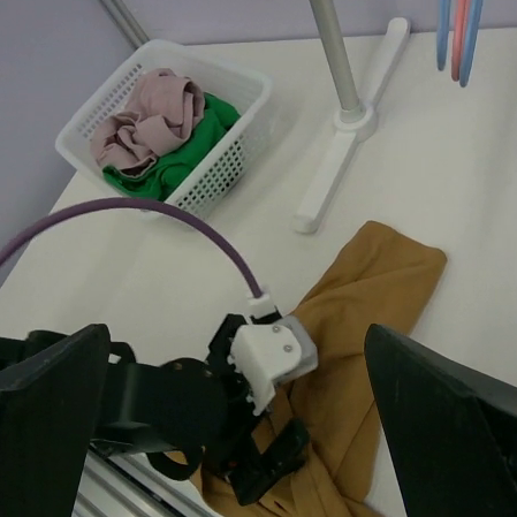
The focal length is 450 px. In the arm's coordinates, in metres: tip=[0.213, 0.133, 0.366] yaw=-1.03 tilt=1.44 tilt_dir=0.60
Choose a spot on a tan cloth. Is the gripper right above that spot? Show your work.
Tan cloth: at (381, 279)
Going straight down, the gripper lands at: (400, 470)
Offset right in the picture ≈ 0.019 m, ignoring height (the point only appears left of the landing spot because of the viewpoint)
Offset up in the picture ≈ 0.189 m
Picture right, in the arm's axes = (cos(yaw), sin(yaw)) = (cos(-1.03), sin(-1.03)) = (0.515, -0.857)
Picture up, in the arm's axes = (-sin(yaw), cos(yaw)) = (0.857, 0.515)
Move = offset right × picture right + offset up × picture up = 0.019 × (0.515, -0.857) + 0.189 × (0.857, 0.515) = (0.172, 0.081) m
Target = tip + move = (0.213, 0.133) + (0.172, 0.081) = (0.385, 0.214) m
Length of the move = √(0.172² + 0.081²) = 0.190 m
Lined up (within 0.02 m)? 0.190 ≥ 0.02, so no
